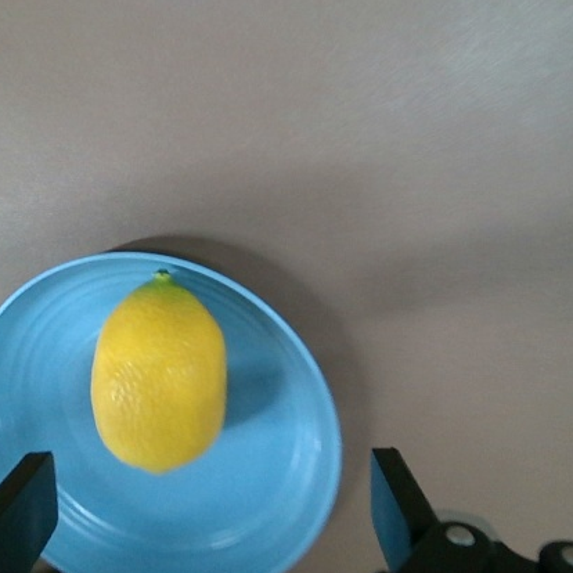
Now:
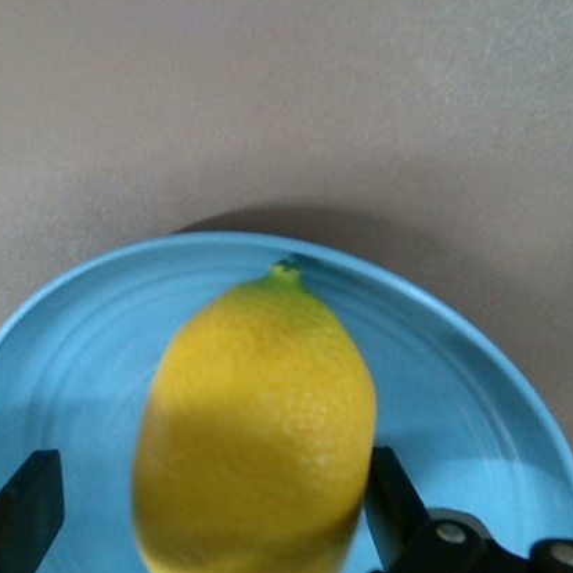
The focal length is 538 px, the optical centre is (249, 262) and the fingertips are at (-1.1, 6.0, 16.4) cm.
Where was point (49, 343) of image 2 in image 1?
[27, 320]
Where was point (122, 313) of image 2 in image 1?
[77, 299]
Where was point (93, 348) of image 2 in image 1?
[57, 322]
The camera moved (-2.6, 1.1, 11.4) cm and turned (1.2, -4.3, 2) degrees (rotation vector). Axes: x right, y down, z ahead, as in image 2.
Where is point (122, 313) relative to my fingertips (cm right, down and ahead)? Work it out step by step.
Match in image 1: (77, 299)
Lens distortion: small
Without the rotation = (77, 299) rotated by (-1.2, 4.3, -2) degrees = (122, 315)
Shift in y = 315 - 313 = 2 px, too small to triangulate
Depth by eye ≈ 17.9 cm
Right of the camera = (x - centre x) · depth / focal length = (122 - 249) · 17.9 / 538 = -4.2 cm
Down from the camera = (y - centre y) · depth / focal length = (313 - 262) · 17.9 / 538 = 1.7 cm
From the fingertips = (right, down, depth) - fingertips = (-4.2, 1.7, 17.9) - (-1.1, 6.0, 16.4) = (-3.1, -4.3, 1.5) cm
If I closed now, would that point be between the fingertips? no
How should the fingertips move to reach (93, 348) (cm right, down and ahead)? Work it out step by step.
Match in image 1: (57, 322)
Lens distortion: small, but there's too little parallax to triangulate reliably
Depth by eye ≈ 18.6 cm
Right of the camera = (x - centre x) · depth / focal length = (93 - 249) · 18.6 / 538 = -5.4 cm
Down from the camera = (y - centre y) · depth / focal length = (348 - 262) · 18.6 / 538 = 3.0 cm
From the fingertips = (right, down, depth) - fingertips = (-5.4, 3.0, 18.6) - (-1.1, 6.0, 16.4) = (-4.3, -3.0, 2.2) cm
If I closed now, would that point be between the fingertips? no
